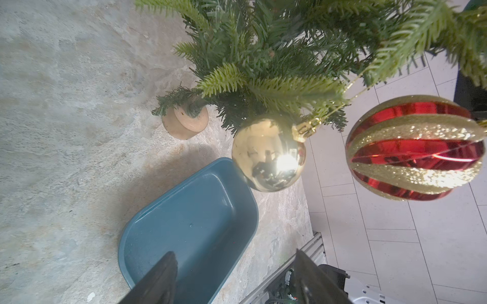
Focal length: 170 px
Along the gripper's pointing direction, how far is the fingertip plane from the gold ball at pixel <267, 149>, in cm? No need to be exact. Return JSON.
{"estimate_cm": 4}

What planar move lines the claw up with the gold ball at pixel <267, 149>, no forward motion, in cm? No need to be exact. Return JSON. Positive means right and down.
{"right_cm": 2, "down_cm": -4}

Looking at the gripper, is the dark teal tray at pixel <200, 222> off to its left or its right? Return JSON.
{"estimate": "left"}

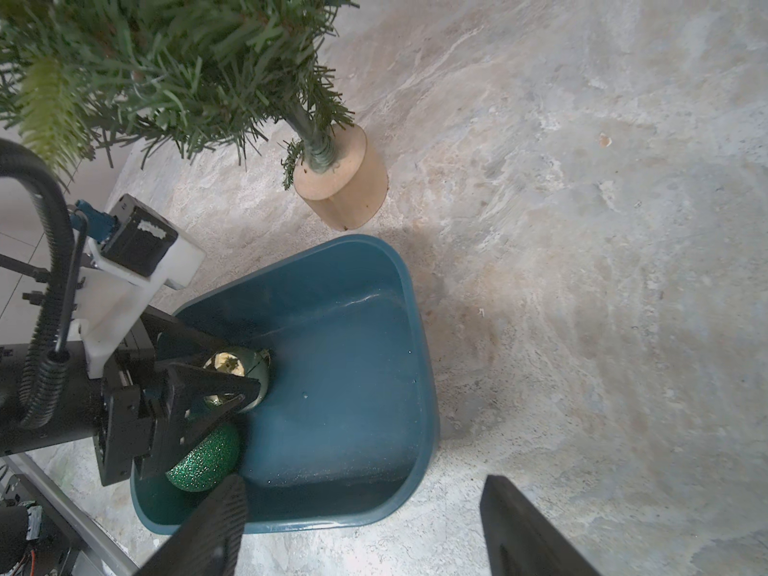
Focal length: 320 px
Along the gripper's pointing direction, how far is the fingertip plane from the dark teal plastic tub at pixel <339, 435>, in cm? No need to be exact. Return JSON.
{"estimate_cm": 12}

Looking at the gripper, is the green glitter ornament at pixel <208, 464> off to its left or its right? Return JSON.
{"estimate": "left"}

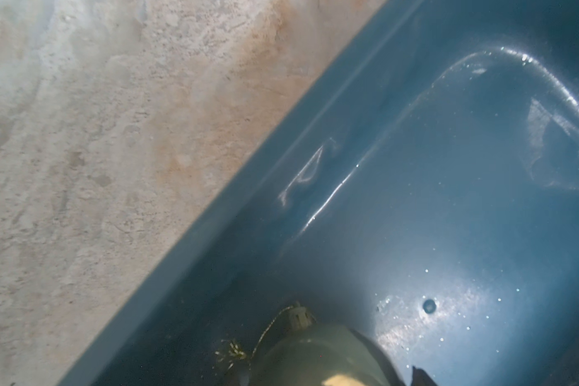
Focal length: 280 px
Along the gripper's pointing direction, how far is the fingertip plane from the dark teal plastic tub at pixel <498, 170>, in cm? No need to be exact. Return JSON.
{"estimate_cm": 6}

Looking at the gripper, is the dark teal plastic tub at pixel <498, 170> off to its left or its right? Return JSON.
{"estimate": "right"}

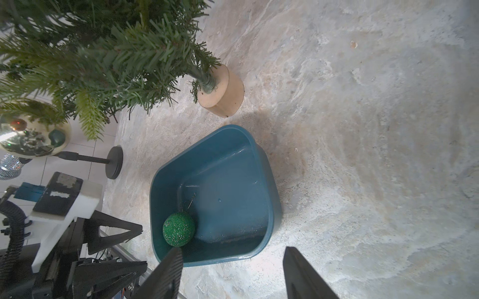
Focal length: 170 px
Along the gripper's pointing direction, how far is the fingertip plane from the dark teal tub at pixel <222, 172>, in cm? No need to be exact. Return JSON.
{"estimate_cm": 21}

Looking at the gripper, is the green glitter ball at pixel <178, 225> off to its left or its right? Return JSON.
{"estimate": "left"}

